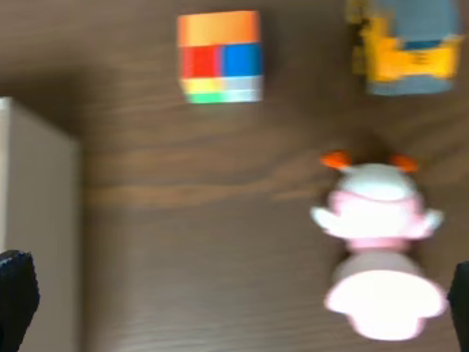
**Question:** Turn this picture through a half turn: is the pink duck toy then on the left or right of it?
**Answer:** Left

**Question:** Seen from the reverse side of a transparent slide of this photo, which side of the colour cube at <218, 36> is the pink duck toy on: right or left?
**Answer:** Left

